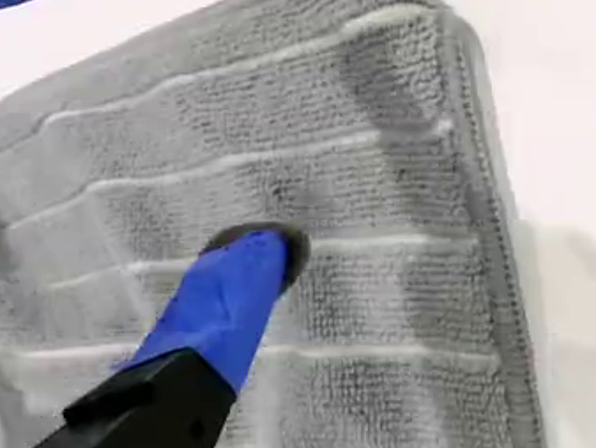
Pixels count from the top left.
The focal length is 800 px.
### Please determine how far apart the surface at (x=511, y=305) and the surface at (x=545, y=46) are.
0.048 m

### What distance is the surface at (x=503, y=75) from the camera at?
0.144 m

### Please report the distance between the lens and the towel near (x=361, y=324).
0.163 m

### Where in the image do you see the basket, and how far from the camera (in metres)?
I can't find the basket in this picture.

